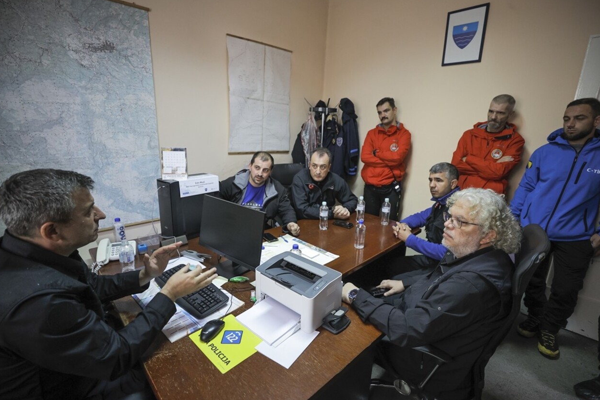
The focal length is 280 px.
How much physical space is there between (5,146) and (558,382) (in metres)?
4.14

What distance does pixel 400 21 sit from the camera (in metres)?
3.20

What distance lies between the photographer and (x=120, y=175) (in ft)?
8.34

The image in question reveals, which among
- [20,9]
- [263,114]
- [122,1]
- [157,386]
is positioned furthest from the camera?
[263,114]

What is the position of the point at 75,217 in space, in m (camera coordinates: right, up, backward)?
(-0.73, -0.06, -0.91)

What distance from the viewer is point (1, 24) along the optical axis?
1.89m

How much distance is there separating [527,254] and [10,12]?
335 centimetres

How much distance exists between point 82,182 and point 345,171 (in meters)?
3.19

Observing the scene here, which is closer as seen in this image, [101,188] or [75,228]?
[75,228]

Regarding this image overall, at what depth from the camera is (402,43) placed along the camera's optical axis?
10.6 ft

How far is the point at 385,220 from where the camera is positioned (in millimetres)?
2397

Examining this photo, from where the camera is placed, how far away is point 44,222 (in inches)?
33.4

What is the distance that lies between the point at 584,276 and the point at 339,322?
2202 millimetres

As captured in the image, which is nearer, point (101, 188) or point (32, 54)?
point (32, 54)

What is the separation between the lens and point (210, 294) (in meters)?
1.27

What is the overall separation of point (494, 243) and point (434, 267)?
0.81 m

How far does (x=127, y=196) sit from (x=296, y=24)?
287 cm

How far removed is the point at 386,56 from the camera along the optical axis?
3.37m

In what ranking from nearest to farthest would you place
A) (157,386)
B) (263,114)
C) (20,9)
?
(157,386), (20,9), (263,114)

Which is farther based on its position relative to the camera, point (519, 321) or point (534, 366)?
point (519, 321)

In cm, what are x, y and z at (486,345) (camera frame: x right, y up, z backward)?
(76, -59, -112)

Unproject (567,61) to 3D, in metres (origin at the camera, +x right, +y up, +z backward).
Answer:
(2.25, 1.16, -2.30)

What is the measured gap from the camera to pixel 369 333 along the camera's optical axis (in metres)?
1.12
